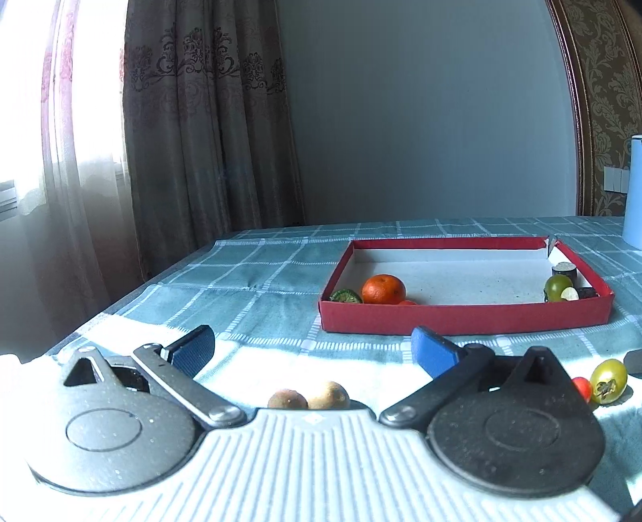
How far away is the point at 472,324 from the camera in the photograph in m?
0.23

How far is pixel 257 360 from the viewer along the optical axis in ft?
0.81

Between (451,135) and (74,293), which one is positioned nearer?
(74,293)

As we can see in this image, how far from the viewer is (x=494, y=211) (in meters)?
1.03

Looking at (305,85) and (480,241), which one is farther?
(305,85)

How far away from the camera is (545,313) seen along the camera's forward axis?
0.21 meters

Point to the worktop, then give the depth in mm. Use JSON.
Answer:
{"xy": [261, 281], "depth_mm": 415}

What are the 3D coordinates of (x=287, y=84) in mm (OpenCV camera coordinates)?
(-123, -810, 1252)

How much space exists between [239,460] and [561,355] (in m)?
0.27

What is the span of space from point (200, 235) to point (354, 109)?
81.8 centimetres

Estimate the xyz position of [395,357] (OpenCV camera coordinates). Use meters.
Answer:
(0.067, 0.085, 0.231)

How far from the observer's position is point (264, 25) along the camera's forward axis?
109.9 cm

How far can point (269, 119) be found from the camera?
119.2 centimetres

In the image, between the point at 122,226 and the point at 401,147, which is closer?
the point at 122,226

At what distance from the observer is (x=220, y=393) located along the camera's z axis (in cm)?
20.6

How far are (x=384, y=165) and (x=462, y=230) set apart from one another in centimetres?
72.1

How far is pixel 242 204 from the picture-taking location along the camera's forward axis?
3.421 feet

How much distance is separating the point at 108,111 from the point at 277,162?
0.78m
